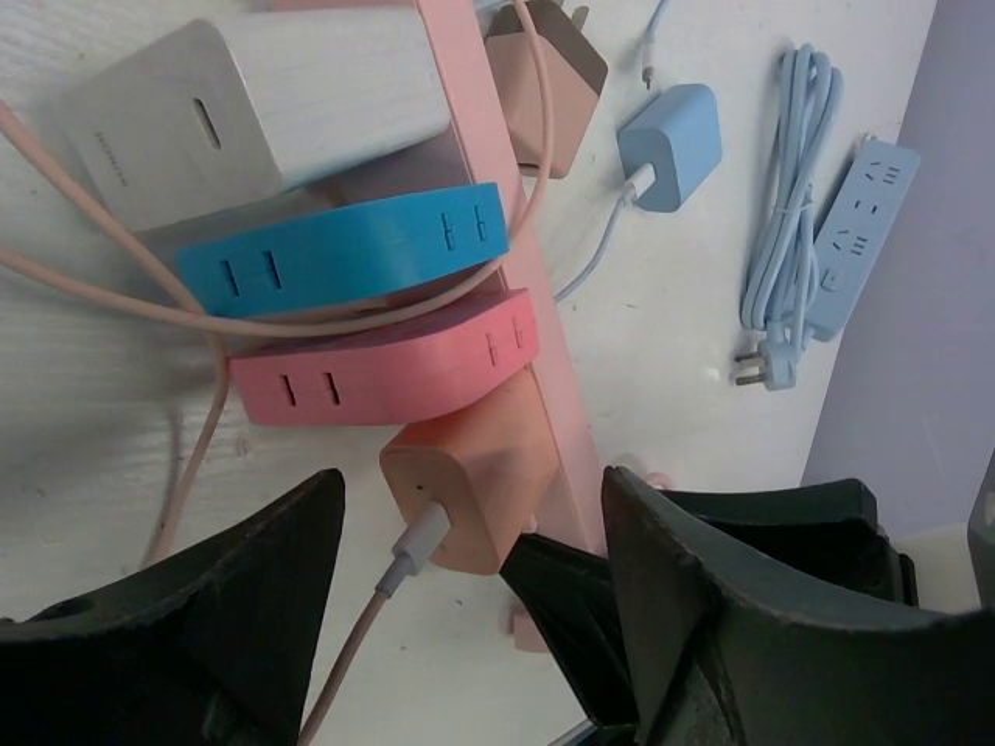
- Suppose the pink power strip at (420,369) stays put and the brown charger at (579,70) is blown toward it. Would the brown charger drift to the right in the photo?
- No
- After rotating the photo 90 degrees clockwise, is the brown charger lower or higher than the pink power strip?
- Lower
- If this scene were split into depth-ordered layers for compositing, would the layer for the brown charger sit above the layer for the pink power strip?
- No
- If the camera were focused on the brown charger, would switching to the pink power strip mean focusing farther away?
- No
